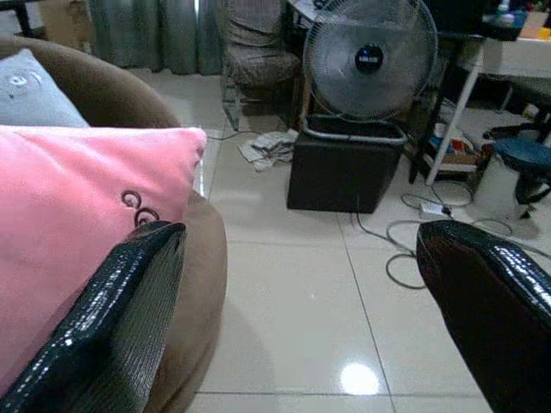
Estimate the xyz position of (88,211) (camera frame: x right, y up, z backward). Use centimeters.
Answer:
(-11.4, -0.5, -21.8)

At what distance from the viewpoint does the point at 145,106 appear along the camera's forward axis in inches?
31.87

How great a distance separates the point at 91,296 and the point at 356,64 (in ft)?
4.20

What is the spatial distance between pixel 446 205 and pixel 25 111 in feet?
4.86

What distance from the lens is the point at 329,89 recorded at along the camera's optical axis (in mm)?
1283

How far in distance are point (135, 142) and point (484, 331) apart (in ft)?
0.77

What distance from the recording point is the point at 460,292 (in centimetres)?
8.5

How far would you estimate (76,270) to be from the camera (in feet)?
0.70

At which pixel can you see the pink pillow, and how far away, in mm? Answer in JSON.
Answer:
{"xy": [70, 207], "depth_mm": 211}

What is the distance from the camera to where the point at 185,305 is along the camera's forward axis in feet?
2.02

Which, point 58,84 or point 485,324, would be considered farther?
point 58,84

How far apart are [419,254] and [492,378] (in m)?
0.04

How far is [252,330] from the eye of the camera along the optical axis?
38.68 inches

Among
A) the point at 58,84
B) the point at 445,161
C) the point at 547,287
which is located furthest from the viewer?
the point at 445,161

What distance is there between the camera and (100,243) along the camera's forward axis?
22.2cm

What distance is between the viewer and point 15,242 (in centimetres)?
20.1

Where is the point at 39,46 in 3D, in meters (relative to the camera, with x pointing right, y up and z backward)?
(-0.520, 0.350, -0.789)

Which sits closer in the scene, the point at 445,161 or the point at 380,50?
the point at 380,50
